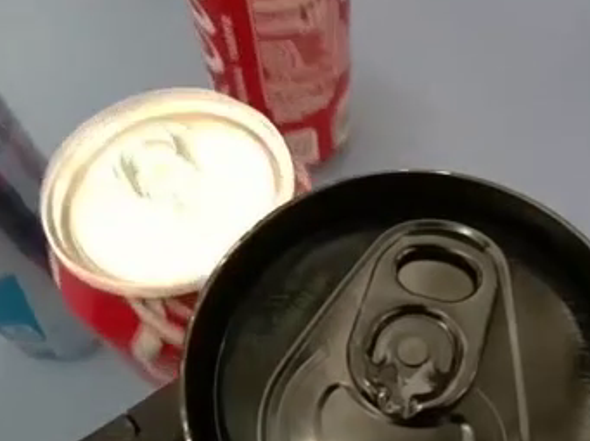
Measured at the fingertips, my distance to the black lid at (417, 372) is 4.0 cm.
